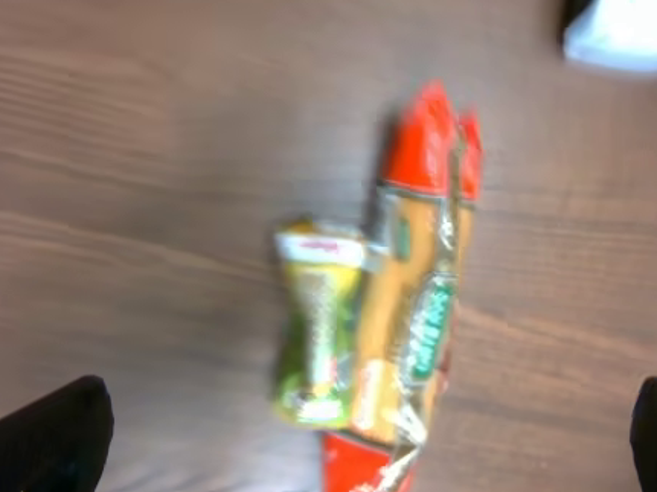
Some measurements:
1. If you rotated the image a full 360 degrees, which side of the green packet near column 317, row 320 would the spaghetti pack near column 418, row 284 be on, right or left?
Right
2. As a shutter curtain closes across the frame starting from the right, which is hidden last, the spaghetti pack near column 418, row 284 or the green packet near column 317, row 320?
The green packet
